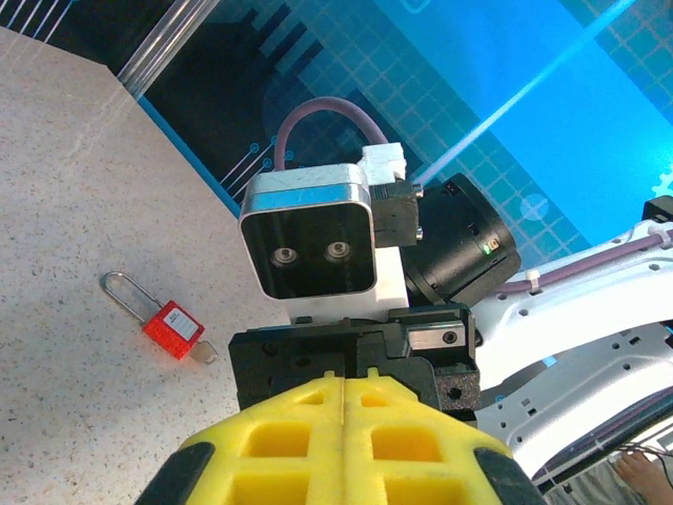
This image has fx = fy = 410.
point (312, 208) depth from viewpoint - 0.124 metres
lens-to-red padlock distance - 0.375 metres
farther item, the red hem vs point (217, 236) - no red hem visible
depth of point (489, 408) - 0.404 metres
